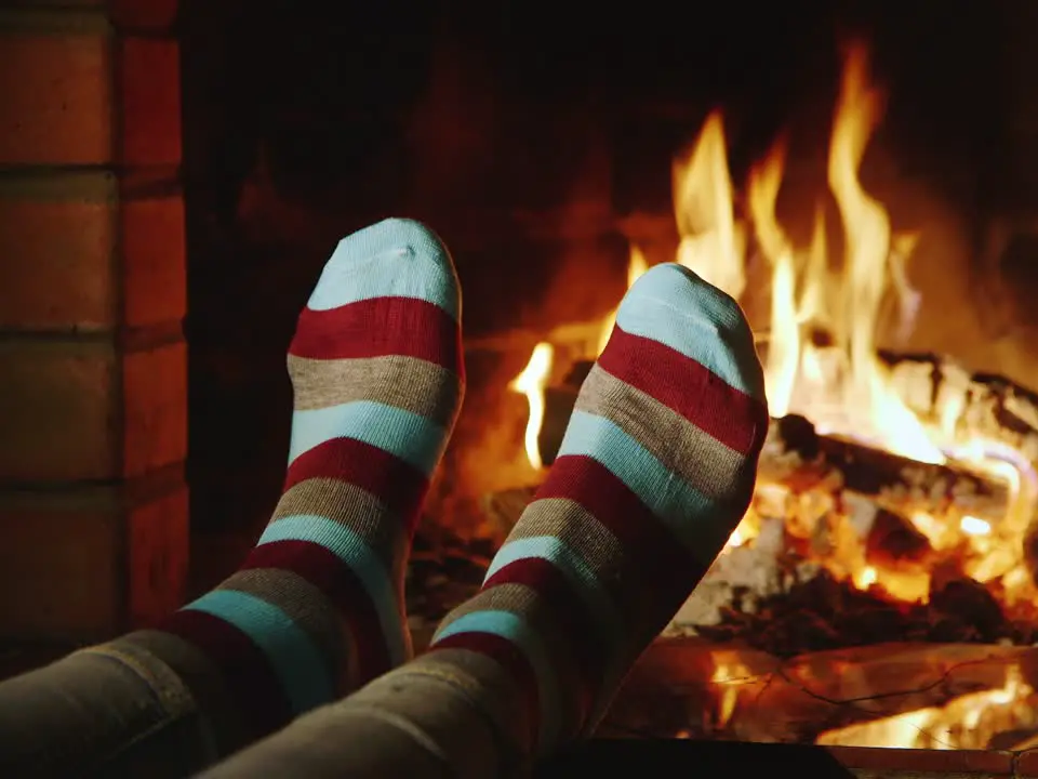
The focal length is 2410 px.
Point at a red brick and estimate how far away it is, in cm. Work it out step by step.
Position in the image: (152, 260)
Edge pixels: (152, 197), (154, 324)
Span in pixels = √((154 − 152)² + (324 − 197)²) = 127 px
Physical span ≈ 6.9 cm
Depth = focal length × physical span ÷ span in pixels = 2410 × 6.9 ÷ 127 = 130.9 cm
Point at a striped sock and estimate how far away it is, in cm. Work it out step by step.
Position in the image: (331, 498)
Edge pixels: (223, 752), (430, 232)
Span in pixels = √((430 − 223)² + (752 − 232)²) = 560 px
Physical span ≈ 28.9 cm
Depth = focal length × physical span ÷ span in pixels = 2410 × 28.9 ÷ 560 = 124.4 cm
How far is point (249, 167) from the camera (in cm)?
147.3
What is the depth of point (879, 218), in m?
1.639
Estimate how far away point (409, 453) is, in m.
1.294
